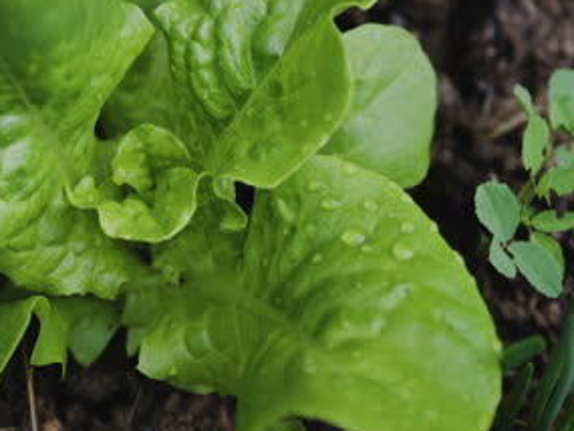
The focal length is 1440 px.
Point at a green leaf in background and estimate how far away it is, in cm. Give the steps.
Position in the image: (387, 105)
Edges: (383, 27), (393, 180)
Size in the image = √((393 − 383)² + (180 − 27)²) = 153 px
True size ≈ 3.5 cm
Depth = focal length × true size / size in the image = 1440 × 3.5 / 153 = 32.9 cm
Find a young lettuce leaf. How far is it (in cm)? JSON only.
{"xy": [238, 53], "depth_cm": 30.9}
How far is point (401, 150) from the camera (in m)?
0.322
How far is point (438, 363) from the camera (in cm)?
25.9
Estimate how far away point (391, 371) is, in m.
0.258
